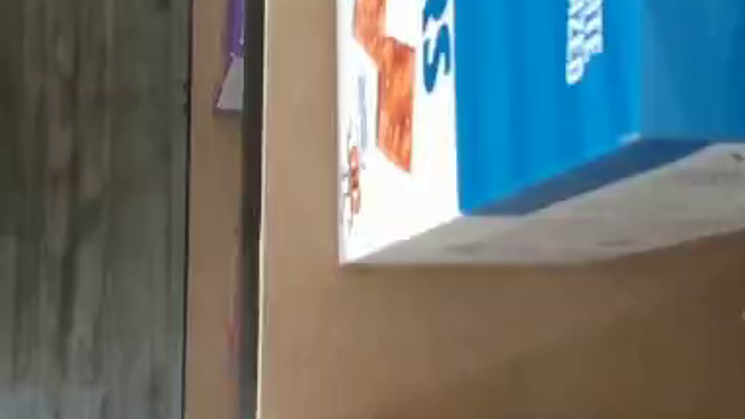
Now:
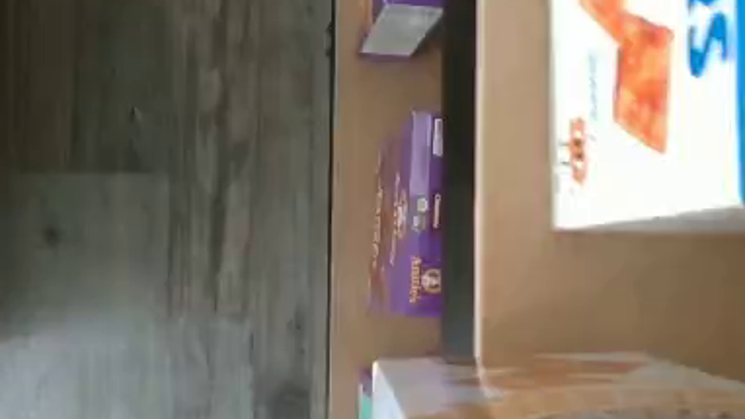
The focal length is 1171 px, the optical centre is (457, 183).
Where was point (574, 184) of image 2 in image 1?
[352, 214]
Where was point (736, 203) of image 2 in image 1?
[457, 215]
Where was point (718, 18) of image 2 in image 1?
[443, 30]
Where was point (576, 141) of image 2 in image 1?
[352, 171]
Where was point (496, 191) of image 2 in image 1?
[282, 226]
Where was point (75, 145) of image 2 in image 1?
out of view
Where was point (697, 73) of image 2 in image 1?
[429, 88]
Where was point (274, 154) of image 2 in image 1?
[128, 214]
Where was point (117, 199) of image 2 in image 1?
out of view
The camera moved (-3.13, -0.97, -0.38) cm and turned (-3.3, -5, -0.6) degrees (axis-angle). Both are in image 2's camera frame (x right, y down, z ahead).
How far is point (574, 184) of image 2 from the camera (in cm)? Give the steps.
In image 1: (352, 214)
Lens distortion: small
Corrected for the turn = (352, 214) rotated by (3.3, 5, 0.6) degrees = (455, 146)
Parallax in x = 455 − 574 = -119 px
Pixels from centre = 455 − 457 = -2 px
Depth = (focal length × move right − pixels from centre × move ahead) ÷ parallax = (1171 × (-3.13) − (-2) × (-0.38)) ÷ (-119) = (-3665.23 − 0.76) ÷ (-119) = -3665.99 ÷ (-119) = 30.8 cm
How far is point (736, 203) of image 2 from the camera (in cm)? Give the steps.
In image 1: (457, 215)
Lens distortion: small
Corrected for the turn = (457, 215) rotated by (3.3, 5, 0.6) degrees = (559, 148)
Parallax in x = 559 − 736 = -177 px
Pixels from centre = 559 − 457 = 102 px
Depth = (focal length × move right − pixels from centre × move ahead) ÷ parallax = (1171 × (-3.13) − 102 × (-0.38)) ÷ (-177) = (-3665.23 − (-38.76)) ÷ (-177) = -3626.47 ÷ (-177) = 20.5 cm
